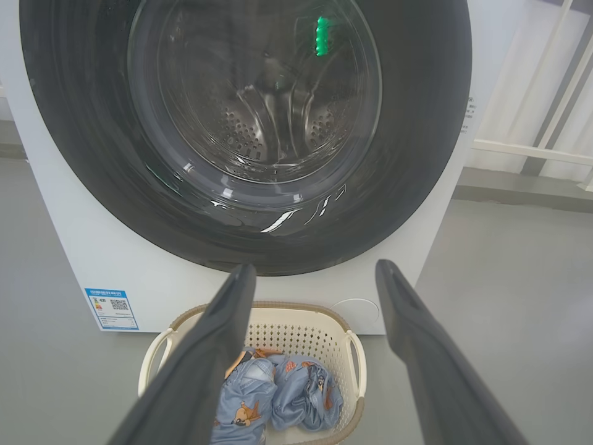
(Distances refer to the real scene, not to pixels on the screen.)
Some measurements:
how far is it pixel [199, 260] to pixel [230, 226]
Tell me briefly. Pixel [230, 226] lies at a distance from pixel [199, 260] of about 0.071m.
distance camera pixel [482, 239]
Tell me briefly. The camera depth at pixel [482, 239] is 1.002m.
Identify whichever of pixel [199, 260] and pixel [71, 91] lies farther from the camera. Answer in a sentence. Between pixel [199, 260] and pixel [71, 91], the greater distance from the camera belongs to pixel [199, 260].
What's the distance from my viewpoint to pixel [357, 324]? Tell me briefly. The picture puts pixel [357, 324] at a depth of 0.613m.
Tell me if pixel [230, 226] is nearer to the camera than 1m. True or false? true
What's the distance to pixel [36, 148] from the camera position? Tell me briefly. Looking through the camera, pixel [36, 148] is about 0.400m away.
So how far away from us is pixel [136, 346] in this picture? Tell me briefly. The estimated depth of pixel [136, 346] from the camera is 0.595m.
